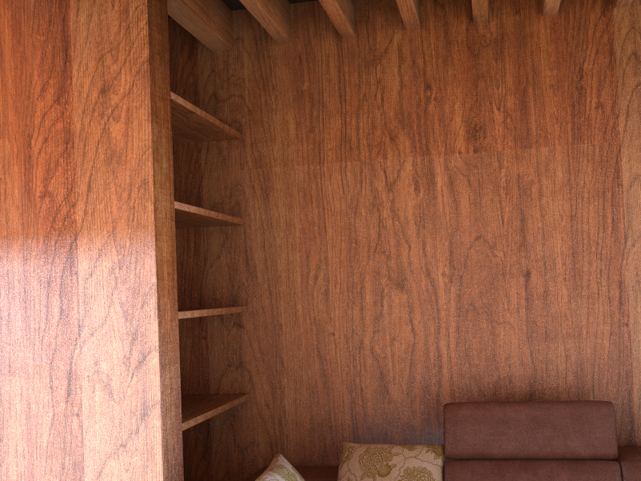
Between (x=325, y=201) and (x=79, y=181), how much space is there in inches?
41.4

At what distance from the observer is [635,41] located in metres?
2.79

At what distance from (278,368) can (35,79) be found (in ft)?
4.80

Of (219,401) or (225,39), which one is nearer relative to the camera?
(219,401)

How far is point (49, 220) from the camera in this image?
240cm

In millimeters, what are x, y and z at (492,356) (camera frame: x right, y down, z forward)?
(703, 475, 2843)

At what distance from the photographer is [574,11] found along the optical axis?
285 cm

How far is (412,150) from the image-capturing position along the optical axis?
2.97 meters

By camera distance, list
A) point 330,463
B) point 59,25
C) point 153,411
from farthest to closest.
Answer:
point 330,463, point 59,25, point 153,411

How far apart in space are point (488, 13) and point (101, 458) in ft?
7.37

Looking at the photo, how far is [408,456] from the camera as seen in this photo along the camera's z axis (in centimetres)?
261

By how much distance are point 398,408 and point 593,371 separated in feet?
2.63

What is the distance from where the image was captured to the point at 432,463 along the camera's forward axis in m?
2.60

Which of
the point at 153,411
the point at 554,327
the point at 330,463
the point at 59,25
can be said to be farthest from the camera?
the point at 330,463

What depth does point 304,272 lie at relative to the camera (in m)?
3.05

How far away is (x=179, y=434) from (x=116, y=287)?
533mm

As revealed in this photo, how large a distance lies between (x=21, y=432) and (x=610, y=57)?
101 inches

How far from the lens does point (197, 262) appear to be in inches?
125

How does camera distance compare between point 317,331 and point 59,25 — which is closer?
point 59,25

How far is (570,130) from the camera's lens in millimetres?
2824

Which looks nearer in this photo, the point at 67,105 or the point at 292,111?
the point at 67,105

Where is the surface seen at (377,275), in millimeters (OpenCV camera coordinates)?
(241, 147, 2977)

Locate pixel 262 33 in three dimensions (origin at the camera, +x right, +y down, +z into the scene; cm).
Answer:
(-25, -91, 316)
